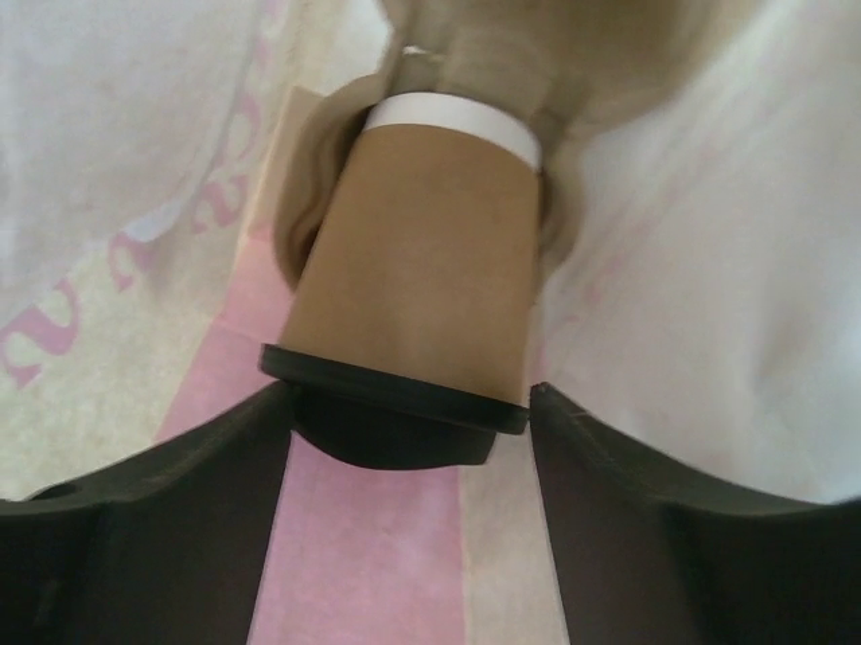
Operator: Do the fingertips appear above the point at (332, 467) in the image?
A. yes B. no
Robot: A.
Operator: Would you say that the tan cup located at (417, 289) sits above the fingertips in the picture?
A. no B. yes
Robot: B.
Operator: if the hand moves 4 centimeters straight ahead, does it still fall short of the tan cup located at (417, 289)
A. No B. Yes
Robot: A.
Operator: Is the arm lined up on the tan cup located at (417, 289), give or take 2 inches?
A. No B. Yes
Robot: B.
